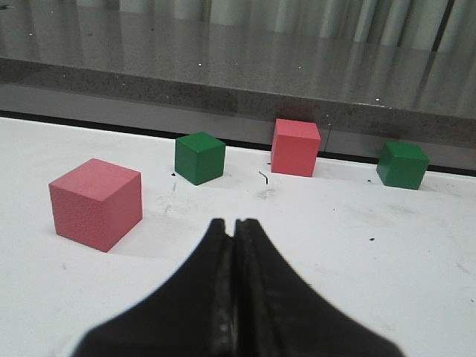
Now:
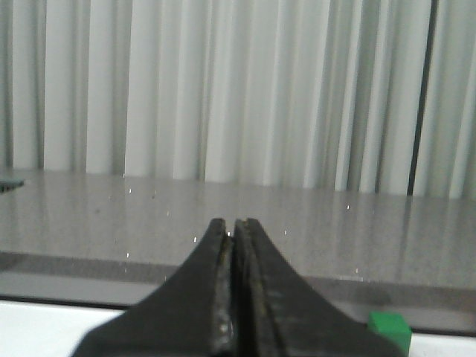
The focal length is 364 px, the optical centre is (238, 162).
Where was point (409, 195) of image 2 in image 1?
[434, 51]
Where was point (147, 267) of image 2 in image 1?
[147, 82]
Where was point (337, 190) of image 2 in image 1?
[356, 41]
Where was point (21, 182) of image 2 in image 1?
[4, 6]
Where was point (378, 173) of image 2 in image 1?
[404, 24]
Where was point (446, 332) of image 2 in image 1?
[458, 167]
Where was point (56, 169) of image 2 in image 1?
out of view
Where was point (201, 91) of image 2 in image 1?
out of view
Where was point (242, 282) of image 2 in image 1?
on the gripper
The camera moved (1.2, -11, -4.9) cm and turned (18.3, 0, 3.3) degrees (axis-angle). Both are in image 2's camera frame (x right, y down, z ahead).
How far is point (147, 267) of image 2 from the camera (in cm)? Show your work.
In image 1: (147, 82)
Lens distortion: small
Corrected for the turn = (147, 82) rotated by (-18.3, 0, -3.3) degrees = (147, 205)
Parallax in y = 205 - 267 = -62 px
Pixels from centre = 205 - 162 = 43 px
Depth = (focal length * move down - pixels from centre * move ahead) / parallax = (364 * (-11) - 43 * (-4.9)) / (-62) = (-4004 - (-210.7)) / (-62) = -3793.3 / (-62) = 61.2 cm
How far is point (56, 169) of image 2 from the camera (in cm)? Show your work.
In image 1: out of view, so can't triangulate
Depth by eye ~ 128.8 cm
